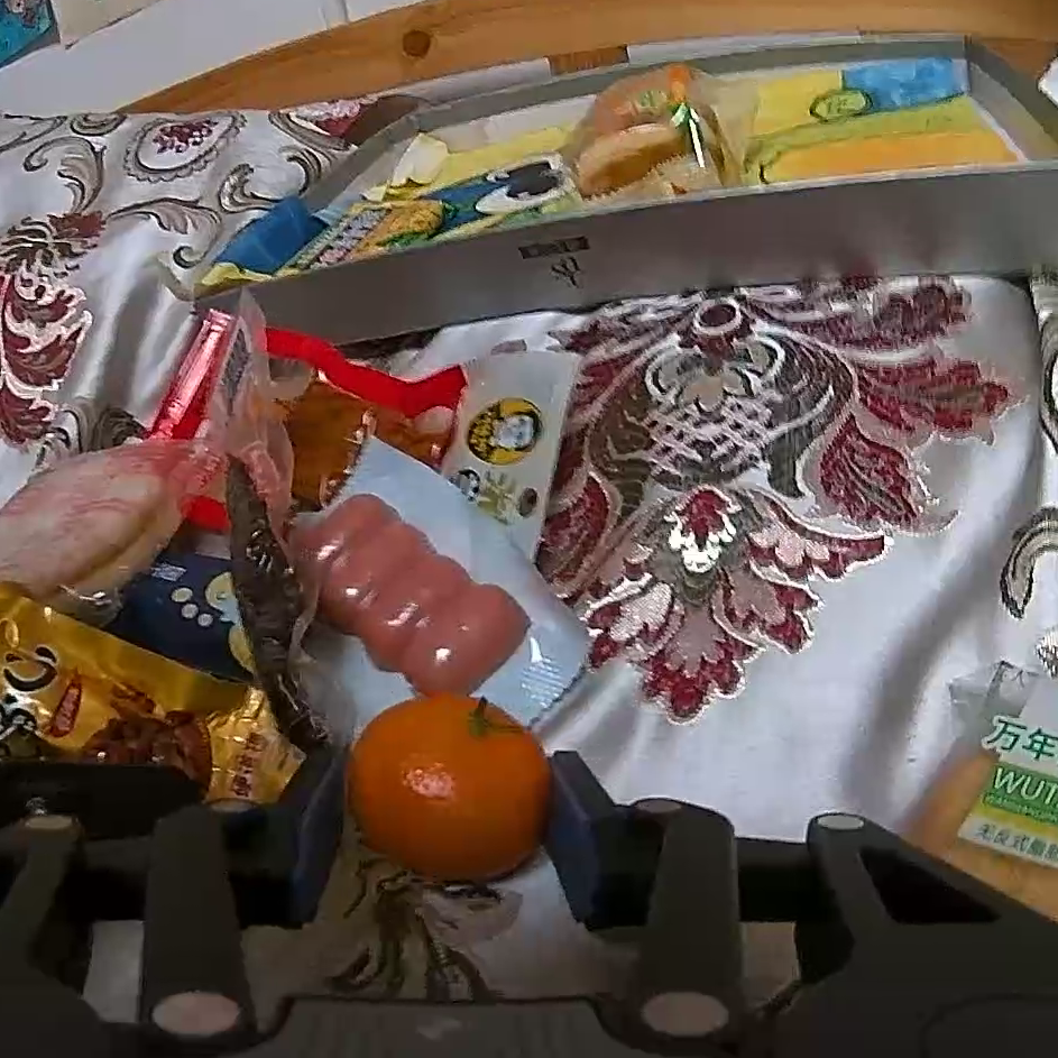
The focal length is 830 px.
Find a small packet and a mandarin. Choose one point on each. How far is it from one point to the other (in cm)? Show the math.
Small packet: at (498, 463), depth: about 21.4 cm
Mandarin: at (448, 787), depth: about 12.5 cm
Difference in the image plane: about 6.3 cm
Depth difference = 21.4 - 12.5 = 8.9 cm
Straight-line distance = sqrt(difference in the image plane^2 + depth difference^2) = sqrt(6.3^2 + 8.9^2) = 10.9 cm
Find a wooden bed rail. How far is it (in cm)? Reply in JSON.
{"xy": [1028, 2], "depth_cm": 28.4}
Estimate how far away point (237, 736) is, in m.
0.18
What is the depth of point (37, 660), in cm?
17.2
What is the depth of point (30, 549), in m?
0.23
